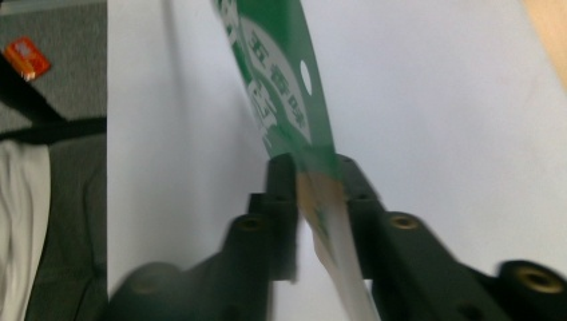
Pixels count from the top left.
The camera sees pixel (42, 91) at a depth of 1010 millimetres.
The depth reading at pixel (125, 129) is 296 millimetres.
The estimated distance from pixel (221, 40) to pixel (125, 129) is 142 millimetres.
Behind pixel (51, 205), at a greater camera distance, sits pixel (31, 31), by 703 millimetres.
